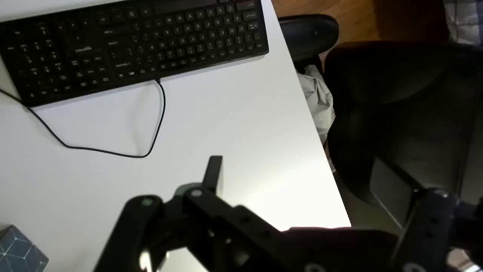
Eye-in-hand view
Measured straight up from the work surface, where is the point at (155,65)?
16 mm.

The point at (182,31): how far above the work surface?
17 mm.

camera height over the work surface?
568 mm.

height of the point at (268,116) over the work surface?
0 mm.

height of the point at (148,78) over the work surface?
18 mm.

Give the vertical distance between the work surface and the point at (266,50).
18 mm.

